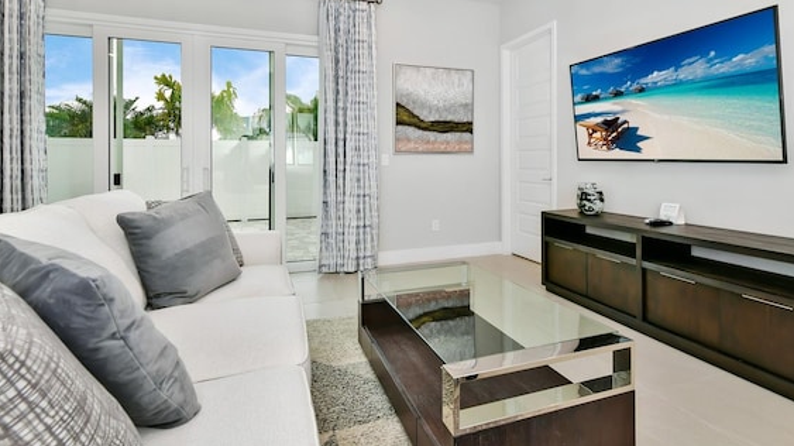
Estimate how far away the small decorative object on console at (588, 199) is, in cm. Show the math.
Opposite edges: (590, 182), (590, 215)
Actual size ≈ 25.2 cm
Apparent size = 215 − 182 = 33 px
Focal length ≈ 410 px
Distance from the camera = focal length × actual size / apparent size = 410 × 25.2 / 33 = 313.1 cm
